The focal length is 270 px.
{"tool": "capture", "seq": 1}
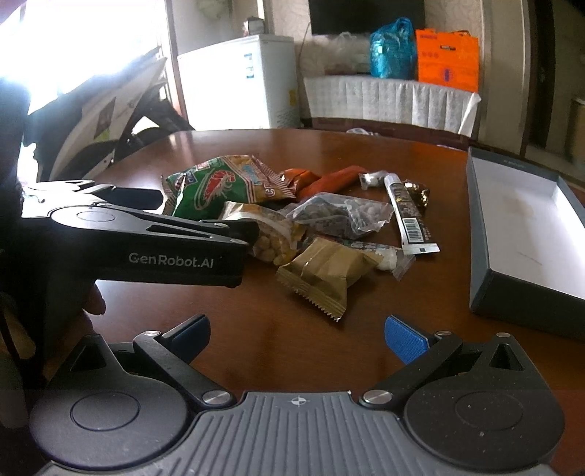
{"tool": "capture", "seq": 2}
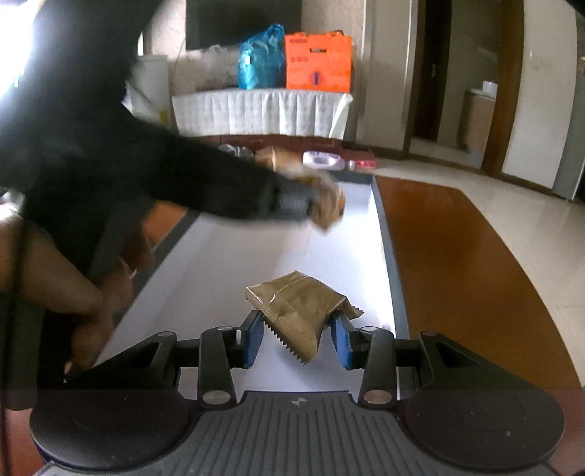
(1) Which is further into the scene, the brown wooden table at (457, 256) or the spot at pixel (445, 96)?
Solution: spot at pixel (445, 96)
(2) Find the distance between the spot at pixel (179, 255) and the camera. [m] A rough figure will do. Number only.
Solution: 0.2
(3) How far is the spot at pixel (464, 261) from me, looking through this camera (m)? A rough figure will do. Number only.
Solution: 0.2
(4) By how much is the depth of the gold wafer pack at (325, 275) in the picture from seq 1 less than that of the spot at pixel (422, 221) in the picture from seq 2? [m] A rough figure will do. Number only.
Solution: 0.1
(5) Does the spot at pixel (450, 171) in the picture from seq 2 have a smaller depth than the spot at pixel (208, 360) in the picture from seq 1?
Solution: No
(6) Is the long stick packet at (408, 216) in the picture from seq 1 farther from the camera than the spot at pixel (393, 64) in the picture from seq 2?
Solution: No
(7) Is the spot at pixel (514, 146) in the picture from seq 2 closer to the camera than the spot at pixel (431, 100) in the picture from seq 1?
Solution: No
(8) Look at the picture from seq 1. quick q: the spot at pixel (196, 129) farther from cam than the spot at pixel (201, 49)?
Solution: Yes
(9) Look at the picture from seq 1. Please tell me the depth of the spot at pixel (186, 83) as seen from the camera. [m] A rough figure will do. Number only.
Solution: 1.7
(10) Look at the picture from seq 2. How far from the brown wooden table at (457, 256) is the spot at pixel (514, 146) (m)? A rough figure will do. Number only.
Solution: 2.3
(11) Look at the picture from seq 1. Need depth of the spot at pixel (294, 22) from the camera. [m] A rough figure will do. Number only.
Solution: 1.6
